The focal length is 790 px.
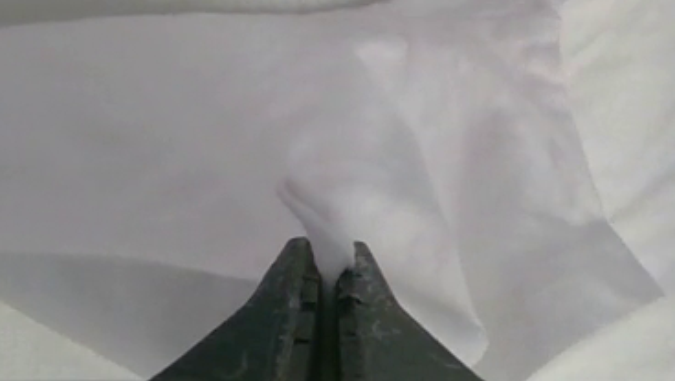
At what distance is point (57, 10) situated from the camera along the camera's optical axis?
0.736ft

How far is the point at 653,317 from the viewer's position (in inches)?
11.11

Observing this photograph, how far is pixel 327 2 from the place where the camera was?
0.781 ft

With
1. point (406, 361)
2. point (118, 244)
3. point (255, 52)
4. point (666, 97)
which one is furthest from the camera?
point (666, 97)

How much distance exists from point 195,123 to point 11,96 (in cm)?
5.2

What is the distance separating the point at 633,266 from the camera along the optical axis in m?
0.26

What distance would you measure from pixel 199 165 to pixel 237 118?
0.057 ft

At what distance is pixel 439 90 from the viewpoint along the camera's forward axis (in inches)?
9.18

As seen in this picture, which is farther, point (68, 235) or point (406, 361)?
point (68, 235)

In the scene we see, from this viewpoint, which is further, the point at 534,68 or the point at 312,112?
the point at 534,68

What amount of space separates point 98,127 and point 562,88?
144mm

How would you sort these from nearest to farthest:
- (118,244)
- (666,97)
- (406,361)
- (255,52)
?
(406,361) < (118,244) < (255,52) < (666,97)

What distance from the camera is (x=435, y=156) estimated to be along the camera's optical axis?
0.23m

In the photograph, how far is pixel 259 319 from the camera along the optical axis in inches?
4.03

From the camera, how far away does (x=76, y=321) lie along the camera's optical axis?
0.704ft

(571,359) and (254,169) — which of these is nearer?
(254,169)

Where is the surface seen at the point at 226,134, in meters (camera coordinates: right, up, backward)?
(-0.031, 0.016, -0.219)

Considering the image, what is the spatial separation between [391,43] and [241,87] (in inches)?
1.82

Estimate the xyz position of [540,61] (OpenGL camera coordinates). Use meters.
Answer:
(0.064, 0.041, -0.247)

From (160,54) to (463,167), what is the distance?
9.4cm

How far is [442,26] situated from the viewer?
238 mm

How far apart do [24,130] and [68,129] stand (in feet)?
0.04

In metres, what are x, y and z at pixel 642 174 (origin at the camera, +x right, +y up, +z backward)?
(0.105, 0.006, -0.270)
